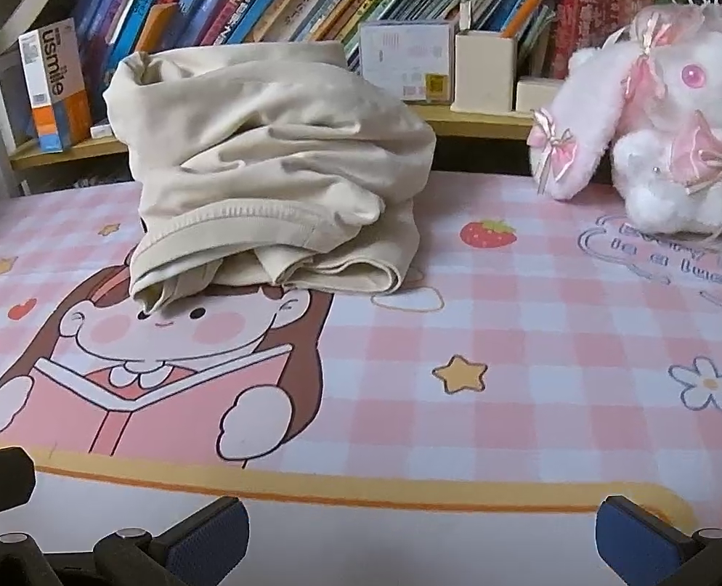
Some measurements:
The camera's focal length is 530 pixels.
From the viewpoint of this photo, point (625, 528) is 102 mm away.
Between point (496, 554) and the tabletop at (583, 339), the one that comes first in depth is point (496, 554).
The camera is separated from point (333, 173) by 308 mm.
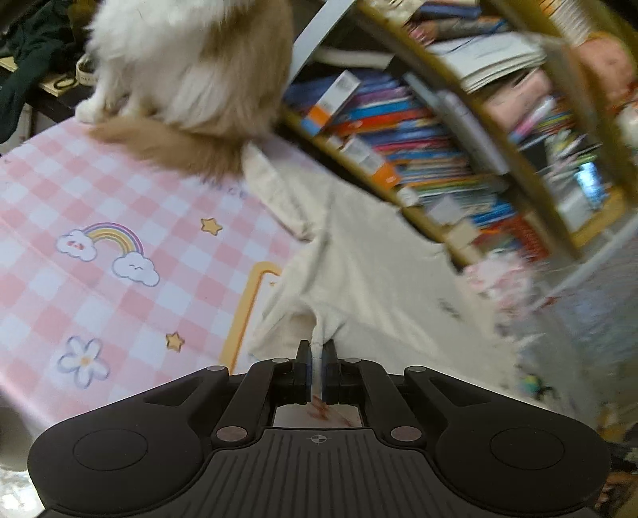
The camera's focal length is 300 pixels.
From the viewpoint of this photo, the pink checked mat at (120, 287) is 200 mm away.
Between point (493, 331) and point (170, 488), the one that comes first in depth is point (170, 488).
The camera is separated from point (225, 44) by 246 mm.
